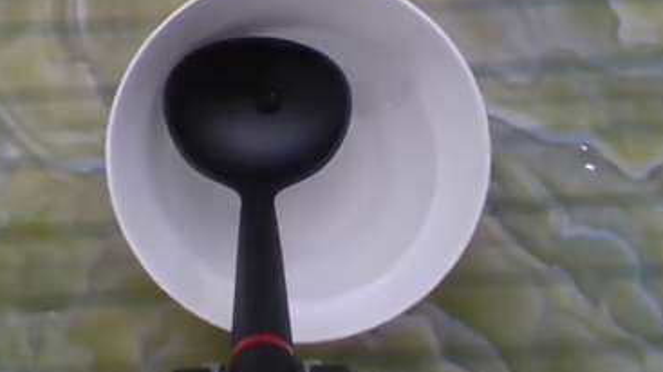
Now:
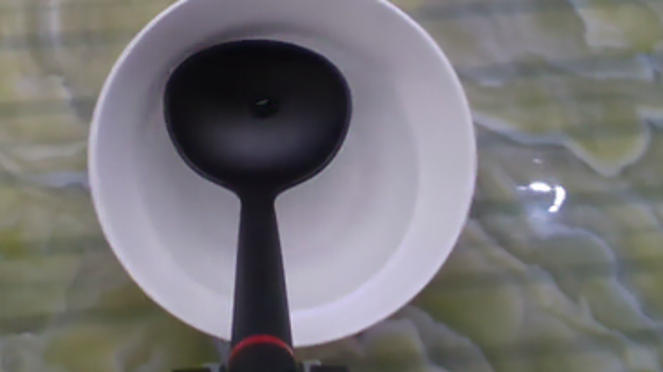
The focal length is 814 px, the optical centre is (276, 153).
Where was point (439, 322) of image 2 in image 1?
[455, 319]
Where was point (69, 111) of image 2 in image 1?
[95, 97]
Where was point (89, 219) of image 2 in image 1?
[108, 206]
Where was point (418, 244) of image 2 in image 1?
[430, 244]
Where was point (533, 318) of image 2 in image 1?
[550, 319]
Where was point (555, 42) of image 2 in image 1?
[587, 37]
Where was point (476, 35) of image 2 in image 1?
[504, 28]
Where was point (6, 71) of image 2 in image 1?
[35, 57]
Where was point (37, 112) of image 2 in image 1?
[64, 99]
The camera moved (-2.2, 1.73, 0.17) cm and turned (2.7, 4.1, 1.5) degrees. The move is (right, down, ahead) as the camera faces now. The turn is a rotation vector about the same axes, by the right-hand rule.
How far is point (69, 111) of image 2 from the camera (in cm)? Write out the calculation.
Same point in image 1: (95, 97)
Lens distortion: small
With the camera's turn undone = (95, 97) rotated by (-2.7, -4.1, -1.5) degrees = (32, 140)
Disparity in x = 32 − 69 = -37 px
Pixels from centre = 32 − 276 = -244 px
Depth = (focal length × move right − pixels from centre × move ahead) / disparity = (814 × (-2.2) − (-244) × 0.17) / (-37) = (-1790.8 − (-41.48)) / (-37) = -1749.32 / (-37) = 47.3 cm
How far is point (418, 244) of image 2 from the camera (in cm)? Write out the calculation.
Same point in image 1: (430, 244)
Lens distortion: small
With the camera's turn undone = (430, 244) rotated by (-2.7, -4.1, -1.5) degrees = (374, 279)
Disparity in x = 374 − 418 = -44 px
Pixels from centre = 374 − 276 = 98 px
Depth = (focal length × move right − pixels from centre × move ahead) / disparity = (814 × (-2.2) − 98 × 0.17) / (-44) = (-1790.8 − 16.66) / (-44) = -1807.46 / (-44) = 41.1 cm
